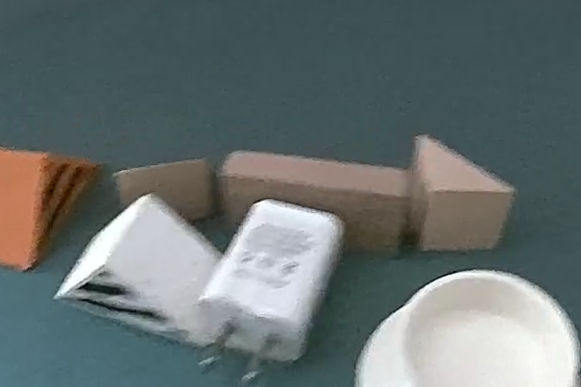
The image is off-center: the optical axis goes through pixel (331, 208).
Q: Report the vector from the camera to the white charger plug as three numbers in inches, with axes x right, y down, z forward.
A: (-0.9, 0.8, 6.5)
